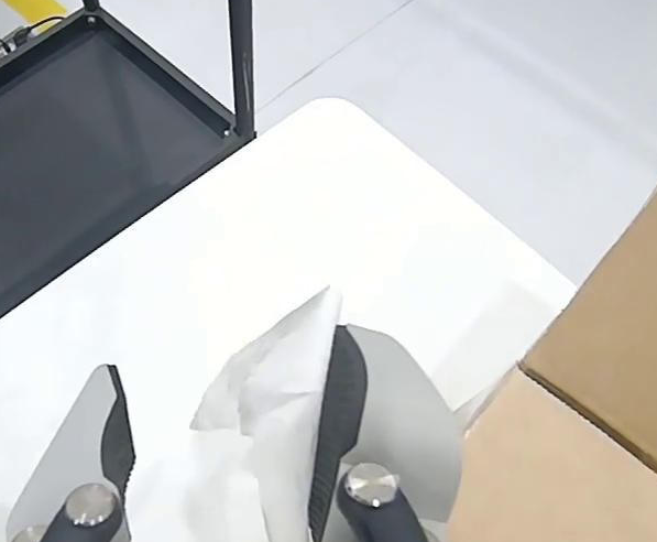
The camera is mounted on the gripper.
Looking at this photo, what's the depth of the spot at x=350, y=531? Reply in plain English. 3.1 inches, roughly.
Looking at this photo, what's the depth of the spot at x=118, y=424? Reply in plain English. 3.8 inches, roughly.
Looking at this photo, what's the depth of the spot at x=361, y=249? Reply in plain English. 16.7 inches, roughly.
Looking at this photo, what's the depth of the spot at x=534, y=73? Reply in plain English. 56.2 inches, roughly.
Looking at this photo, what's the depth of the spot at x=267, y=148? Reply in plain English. 18.5 inches, roughly.
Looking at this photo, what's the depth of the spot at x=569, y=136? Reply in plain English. 52.7 inches, roughly.
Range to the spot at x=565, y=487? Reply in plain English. 7.7 inches.
